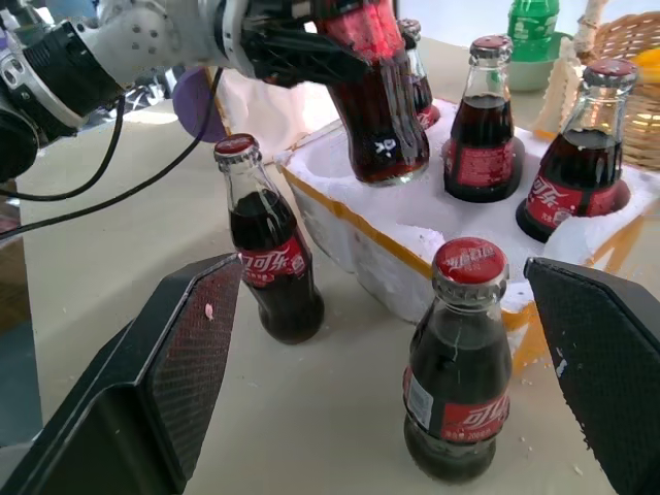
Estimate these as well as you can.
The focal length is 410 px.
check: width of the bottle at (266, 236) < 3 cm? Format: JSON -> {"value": false}
